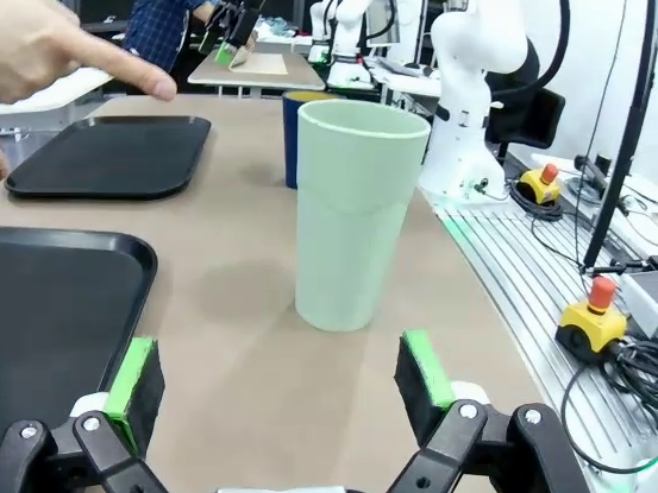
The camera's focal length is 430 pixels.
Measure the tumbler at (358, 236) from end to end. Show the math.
Real size: about 17.3 cm
Edge pixels: (355, 330), (364, 101)
Size in the image = sqrt((364 - 355)^2 + (330 - 101)^2) = 229 px
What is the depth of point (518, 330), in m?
0.530
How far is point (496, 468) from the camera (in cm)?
8.7
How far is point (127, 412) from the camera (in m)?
0.098
